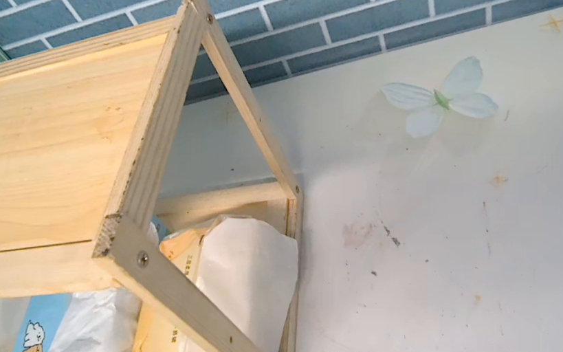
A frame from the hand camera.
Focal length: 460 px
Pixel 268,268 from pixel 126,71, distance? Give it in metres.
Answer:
0.178
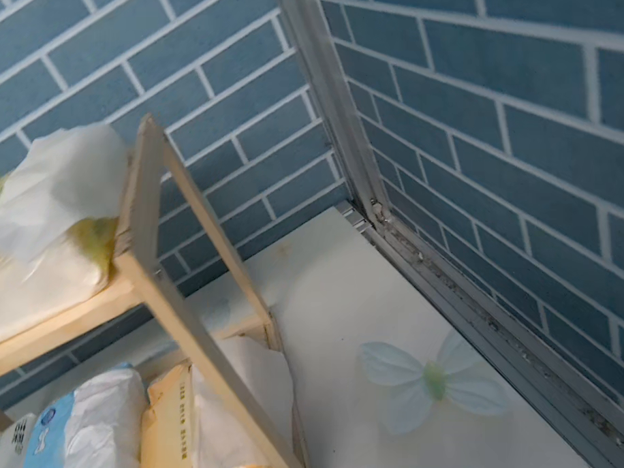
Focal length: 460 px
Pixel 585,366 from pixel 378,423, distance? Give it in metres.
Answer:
0.157
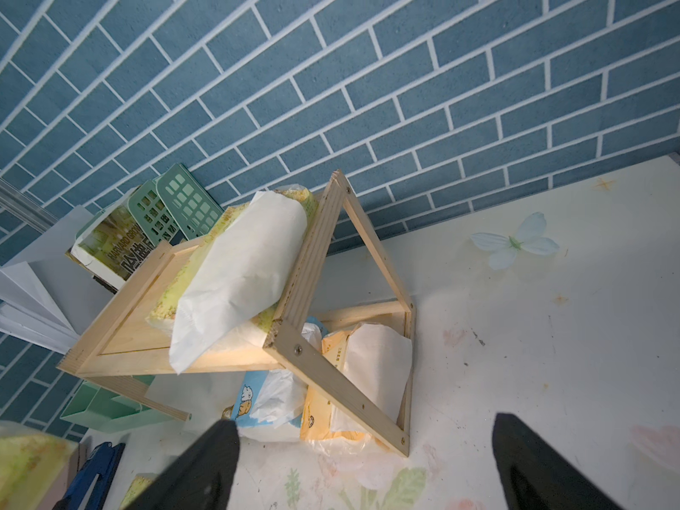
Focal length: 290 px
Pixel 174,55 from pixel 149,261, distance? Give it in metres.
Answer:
0.282
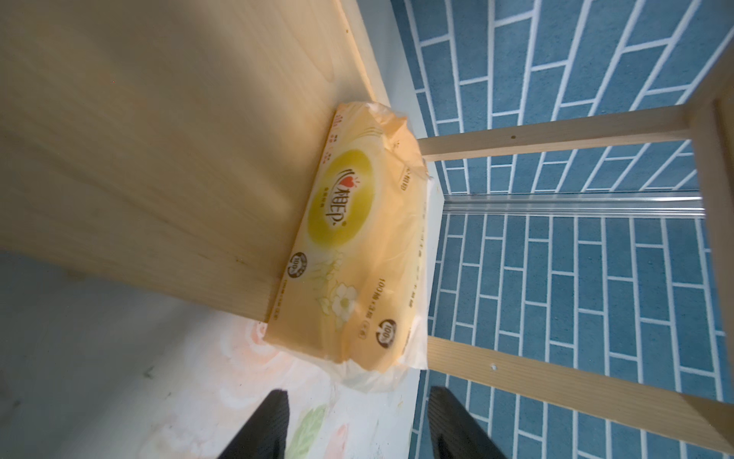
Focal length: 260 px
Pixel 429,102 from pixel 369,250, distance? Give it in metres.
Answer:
0.363
